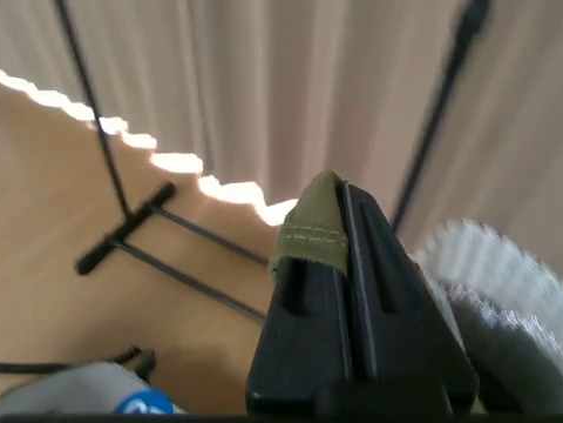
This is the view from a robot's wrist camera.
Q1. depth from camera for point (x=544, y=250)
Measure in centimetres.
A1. 86.6

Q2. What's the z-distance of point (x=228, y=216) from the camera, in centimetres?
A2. 117.7

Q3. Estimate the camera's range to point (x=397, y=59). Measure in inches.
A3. 28.9

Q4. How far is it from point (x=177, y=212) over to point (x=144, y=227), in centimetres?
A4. 10.3

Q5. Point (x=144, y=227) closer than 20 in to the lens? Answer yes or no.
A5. no

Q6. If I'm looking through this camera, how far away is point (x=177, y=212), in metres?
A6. 1.190

